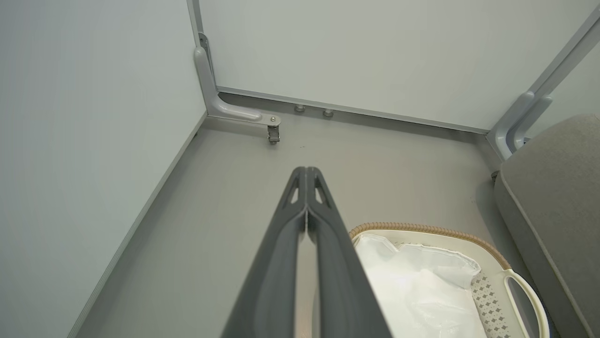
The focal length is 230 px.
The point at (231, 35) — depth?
58.5 centimetres
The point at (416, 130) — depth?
75.8 centimetres
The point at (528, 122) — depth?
67.1 centimetres
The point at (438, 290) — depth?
39.4 centimetres
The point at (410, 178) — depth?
60.8 centimetres
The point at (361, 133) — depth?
70.4 centimetres
